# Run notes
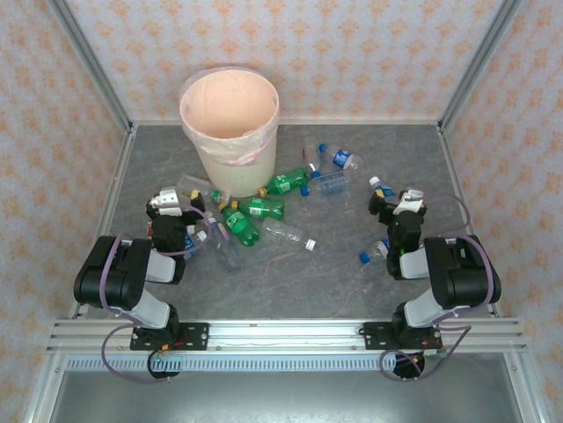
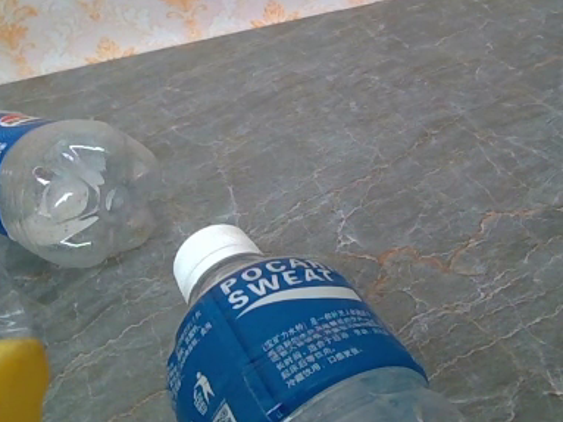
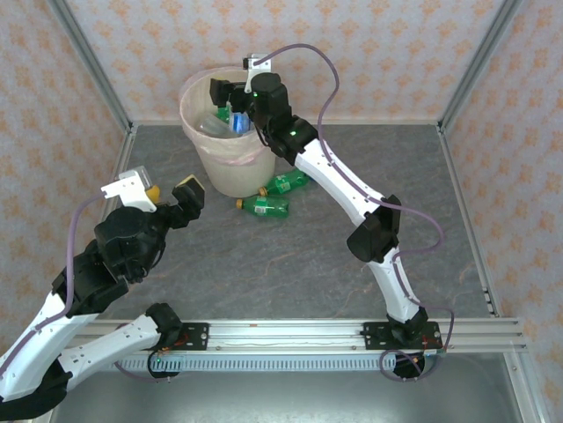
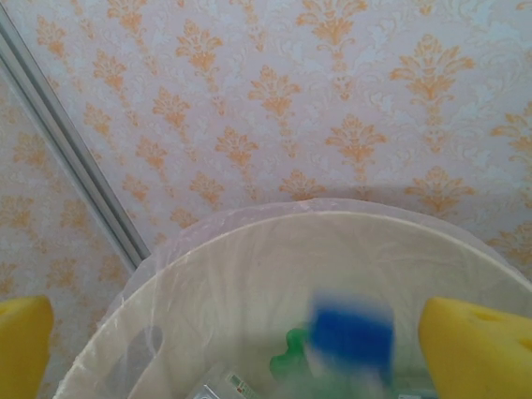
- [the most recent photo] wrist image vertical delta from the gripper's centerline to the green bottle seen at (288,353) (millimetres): down 196
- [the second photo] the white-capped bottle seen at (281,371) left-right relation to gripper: left
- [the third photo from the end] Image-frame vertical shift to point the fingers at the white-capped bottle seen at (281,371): down
